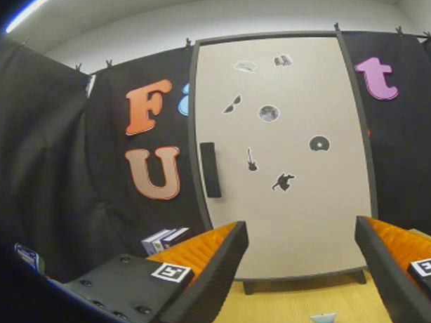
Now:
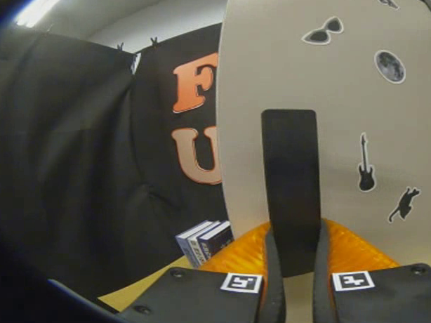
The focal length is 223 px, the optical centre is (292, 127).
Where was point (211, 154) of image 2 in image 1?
[162, 173]
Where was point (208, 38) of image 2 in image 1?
[158, 65]
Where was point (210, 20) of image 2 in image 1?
[160, 47]
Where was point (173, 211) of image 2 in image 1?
[129, 226]
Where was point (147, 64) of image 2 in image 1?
[101, 87]
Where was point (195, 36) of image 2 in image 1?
[147, 62]
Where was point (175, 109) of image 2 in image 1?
[128, 131]
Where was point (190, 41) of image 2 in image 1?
[142, 66]
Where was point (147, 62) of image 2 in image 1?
[101, 84]
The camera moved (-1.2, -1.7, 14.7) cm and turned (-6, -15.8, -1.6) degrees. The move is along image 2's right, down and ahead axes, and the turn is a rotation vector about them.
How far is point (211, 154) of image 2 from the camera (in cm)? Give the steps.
Same point in image 1: (162, 173)
Lens distortion: too large to triangulate
Depth ≈ 81.1 cm
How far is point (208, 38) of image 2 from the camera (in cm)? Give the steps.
Same point in image 1: (158, 65)
Lens distortion: too large to triangulate
Depth ≈ 98.5 cm
